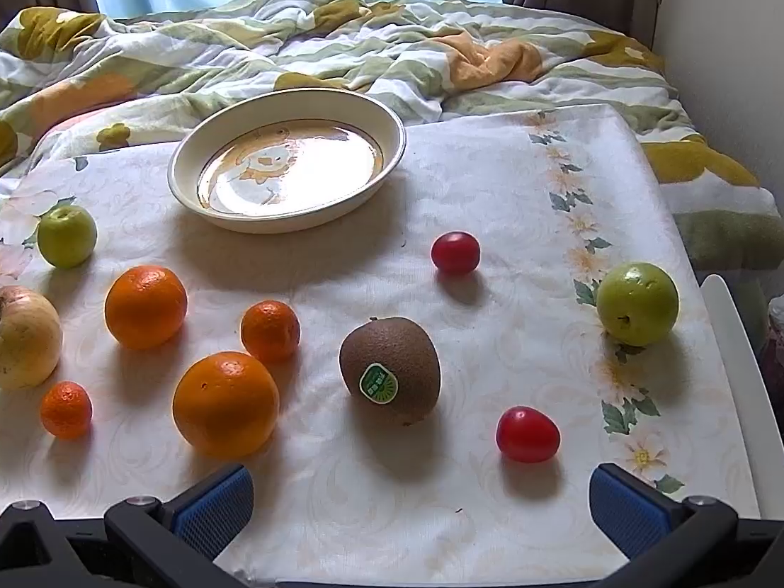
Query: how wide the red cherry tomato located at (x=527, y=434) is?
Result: 3.5 cm.
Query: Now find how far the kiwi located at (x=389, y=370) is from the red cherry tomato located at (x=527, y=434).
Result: 8.0 cm.
